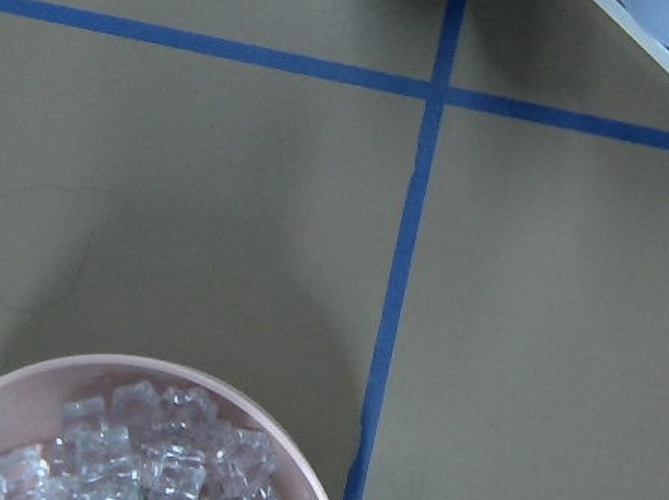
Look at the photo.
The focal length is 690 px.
### i need the depth for the surface at (x=517, y=9)
a. 0.572 meters
b. 0.245 meters
c. 0.375 meters
c.

### What's the spatial distance between the surface at (x=115, y=394) and the surface at (x=570, y=84)?
a. 0.287 meters
b. 0.141 meters
c. 0.201 meters
a.

### Distance of the surface at (x=570, y=84) from the lens?
a. 0.528 meters
b. 0.375 meters
c. 0.266 meters
b.

### Could you estimate how far the surface at (x=454, y=419) is from the camera?
a. 0.378 meters
b. 0.197 meters
c. 0.103 meters
a.

